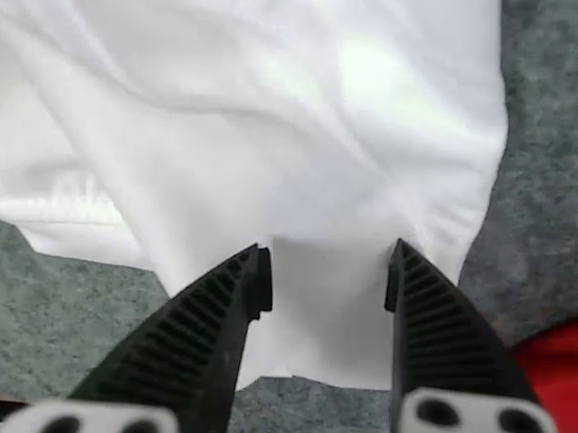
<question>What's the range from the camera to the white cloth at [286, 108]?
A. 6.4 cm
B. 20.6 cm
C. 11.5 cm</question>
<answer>C. 11.5 cm</answer>
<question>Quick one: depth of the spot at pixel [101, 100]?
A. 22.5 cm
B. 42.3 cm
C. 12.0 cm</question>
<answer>C. 12.0 cm</answer>
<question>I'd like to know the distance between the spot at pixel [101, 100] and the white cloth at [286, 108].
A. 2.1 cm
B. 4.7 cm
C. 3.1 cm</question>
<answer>B. 4.7 cm</answer>
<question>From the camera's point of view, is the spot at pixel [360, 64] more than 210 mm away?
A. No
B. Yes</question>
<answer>A. No</answer>
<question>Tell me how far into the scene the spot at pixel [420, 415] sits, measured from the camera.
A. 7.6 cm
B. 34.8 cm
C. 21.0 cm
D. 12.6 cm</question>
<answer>A. 7.6 cm</answer>
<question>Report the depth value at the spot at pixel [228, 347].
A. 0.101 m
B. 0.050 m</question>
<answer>A. 0.101 m</answer>
